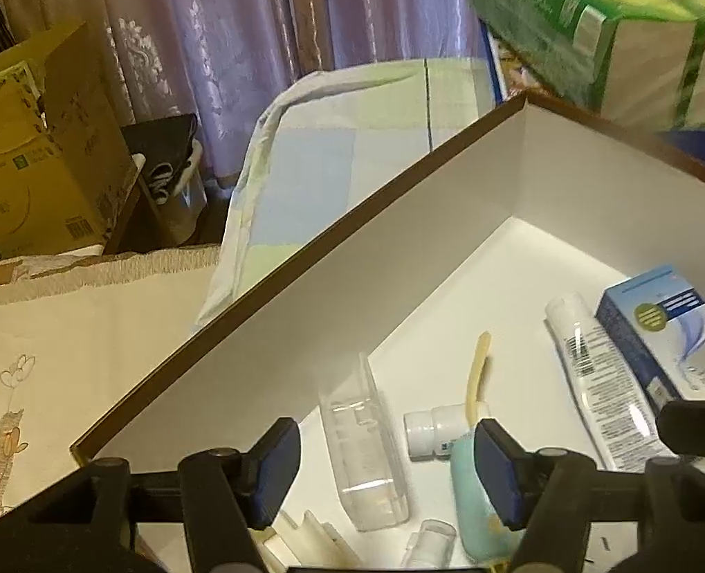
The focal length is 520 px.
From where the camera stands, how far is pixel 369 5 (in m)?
1.25

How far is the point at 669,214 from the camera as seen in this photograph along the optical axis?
29.2 cm

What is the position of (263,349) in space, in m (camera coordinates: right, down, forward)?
(-0.043, 0.029, 0.242)

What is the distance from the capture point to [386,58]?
1.36 m

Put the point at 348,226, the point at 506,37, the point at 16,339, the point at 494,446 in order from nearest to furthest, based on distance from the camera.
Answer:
the point at 494,446
the point at 348,226
the point at 506,37
the point at 16,339

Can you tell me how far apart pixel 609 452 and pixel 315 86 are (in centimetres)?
49.0

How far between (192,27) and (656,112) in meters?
1.36

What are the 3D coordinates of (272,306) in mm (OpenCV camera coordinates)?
(-36, 9, 234)

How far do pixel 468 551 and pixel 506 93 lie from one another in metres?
0.32

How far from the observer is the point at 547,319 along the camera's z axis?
0.32 m

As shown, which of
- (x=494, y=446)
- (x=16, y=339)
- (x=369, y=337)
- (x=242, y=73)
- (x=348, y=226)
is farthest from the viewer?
(x=242, y=73)

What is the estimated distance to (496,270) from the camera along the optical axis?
367mm

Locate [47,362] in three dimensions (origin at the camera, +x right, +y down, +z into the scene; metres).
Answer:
(-0.489, 0.117, 0.711)

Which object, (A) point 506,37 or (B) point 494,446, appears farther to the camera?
(A) point 506,37

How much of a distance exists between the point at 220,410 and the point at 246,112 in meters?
1.45

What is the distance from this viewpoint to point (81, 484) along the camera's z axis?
0.08m

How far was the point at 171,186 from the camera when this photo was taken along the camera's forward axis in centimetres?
131.8

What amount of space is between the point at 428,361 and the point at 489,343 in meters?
0.04

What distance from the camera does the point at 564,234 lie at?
1.225 ft

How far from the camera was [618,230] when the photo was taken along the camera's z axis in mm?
332

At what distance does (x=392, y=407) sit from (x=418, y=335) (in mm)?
55

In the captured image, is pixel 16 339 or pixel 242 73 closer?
pixel 16 339

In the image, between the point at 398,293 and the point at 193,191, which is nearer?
the point at 398,293
